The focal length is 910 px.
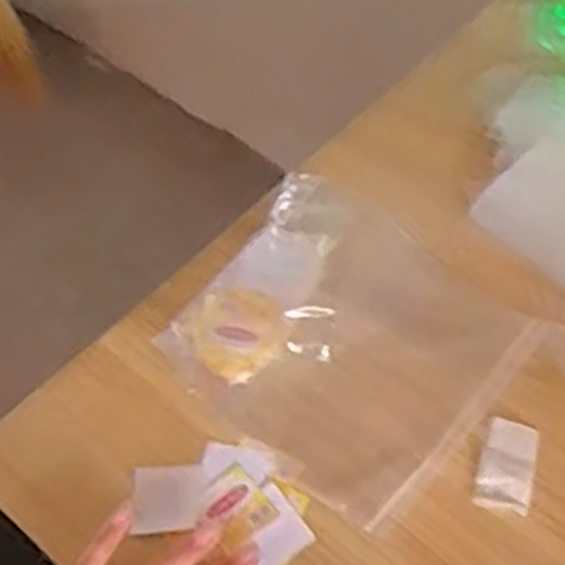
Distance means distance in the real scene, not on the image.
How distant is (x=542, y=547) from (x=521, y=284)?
0.184 meters

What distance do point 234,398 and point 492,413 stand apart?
0.164 metres

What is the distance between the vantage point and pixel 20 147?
4.652ft

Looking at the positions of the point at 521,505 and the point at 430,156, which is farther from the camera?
the point at 430,156

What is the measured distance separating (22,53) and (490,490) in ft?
3.575

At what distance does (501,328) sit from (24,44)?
1.008 m

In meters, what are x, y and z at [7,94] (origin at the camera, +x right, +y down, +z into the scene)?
(-0.419, -0.286, 1.406)

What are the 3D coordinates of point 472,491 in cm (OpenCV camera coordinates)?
(11.3, 12.4, 53.6)

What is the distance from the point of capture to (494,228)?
0.643 m

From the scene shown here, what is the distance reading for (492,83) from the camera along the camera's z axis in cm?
72.9

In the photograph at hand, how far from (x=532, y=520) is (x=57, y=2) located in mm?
1083

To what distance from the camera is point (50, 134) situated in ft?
4.644

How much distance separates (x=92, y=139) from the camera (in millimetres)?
1402

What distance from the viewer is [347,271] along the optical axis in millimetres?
620

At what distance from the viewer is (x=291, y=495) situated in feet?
1.767

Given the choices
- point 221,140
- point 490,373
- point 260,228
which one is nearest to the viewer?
point 490,373

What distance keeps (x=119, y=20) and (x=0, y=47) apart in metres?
0.181

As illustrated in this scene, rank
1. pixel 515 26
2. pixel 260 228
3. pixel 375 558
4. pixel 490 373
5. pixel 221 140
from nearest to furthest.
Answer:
pixel 375 558
pixel 490 373
pixel 260 228
pixel 515 26
pixel 221 140

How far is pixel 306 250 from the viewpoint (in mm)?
625

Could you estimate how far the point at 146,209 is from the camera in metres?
1.369

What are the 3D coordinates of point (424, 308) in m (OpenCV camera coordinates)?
(0.096, 0.018, 0.609)

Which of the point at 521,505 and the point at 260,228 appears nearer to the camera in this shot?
the point at 521,505

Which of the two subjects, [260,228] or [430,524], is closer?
[430,524]
